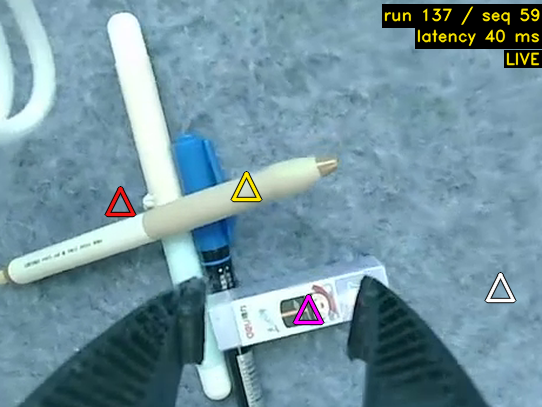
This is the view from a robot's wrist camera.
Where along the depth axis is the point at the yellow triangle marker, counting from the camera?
~162 millimeters

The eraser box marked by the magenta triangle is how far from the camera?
~175 millimeters

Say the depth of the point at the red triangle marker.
~199 millimeters

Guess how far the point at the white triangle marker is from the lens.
~184 millimeters

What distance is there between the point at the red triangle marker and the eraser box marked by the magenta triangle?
~82 millimeters

